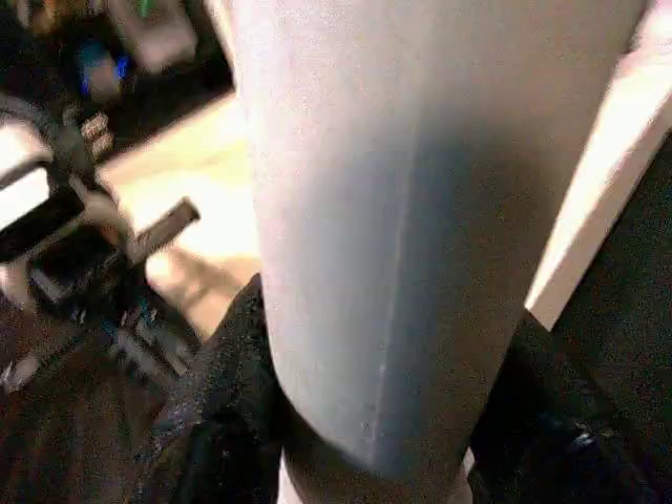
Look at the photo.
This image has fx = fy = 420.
Guess how far the point at x=41, y=164 is from the lens. I need it in mm. Answer: Around 187 mm.
Tell me the distance from the viewpoint to the point at x=44, y=182. I need it in mm. Answer: Around 185 mm.
how far apart the point at x=44, y=182 and the point at x=41, y=164
I need it in mm. Answer: Around 9 mm.
